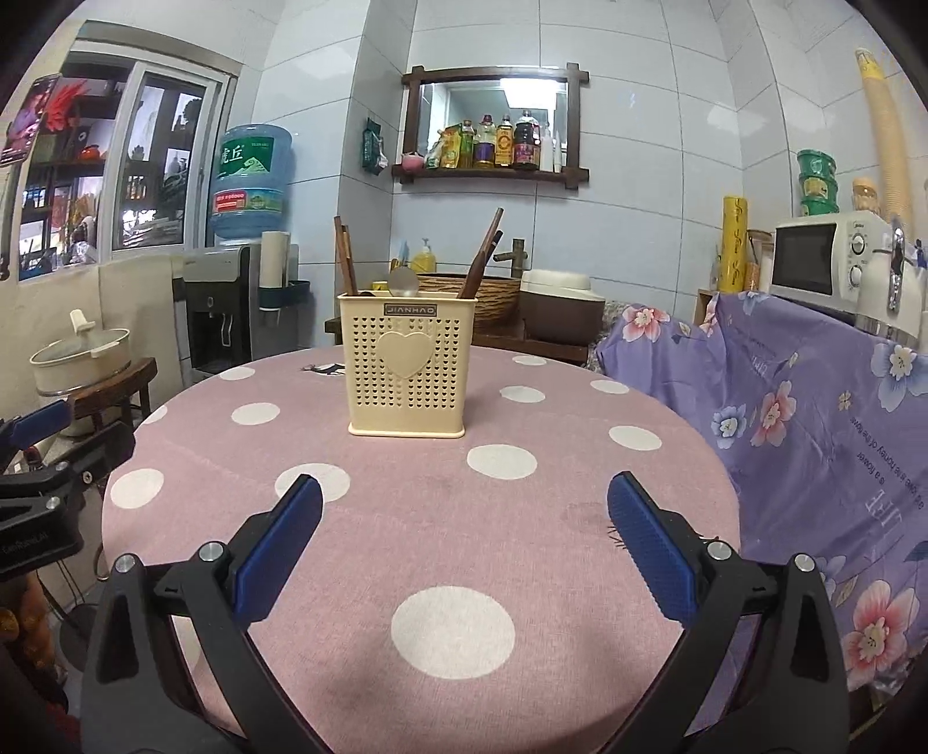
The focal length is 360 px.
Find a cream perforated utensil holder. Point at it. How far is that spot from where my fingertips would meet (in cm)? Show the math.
Where the fingertips would meet: pixel (467, 472), depth: about 12.9 cm
Cream perforated utensil holder: pixel (407, 349), depth: about 35.5 cm
Ahead = object depth - fingertip depth = 35.5 - 12.9 = 22.6 cm
Right of the fingertips: about -5.9 cm
Down from the fingertips: about -6.2 cm
Total distance = sqrt(ahead^2 + right^2 + down^2) = sqrt(22.6^2 + (-5.9)^2 + (-6.2)^2) = 24.2 cm
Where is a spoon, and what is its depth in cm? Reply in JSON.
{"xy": [401, 281], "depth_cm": 38.1}
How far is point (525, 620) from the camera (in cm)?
17.2
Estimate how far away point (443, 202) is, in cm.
129.9
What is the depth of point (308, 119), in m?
0.920
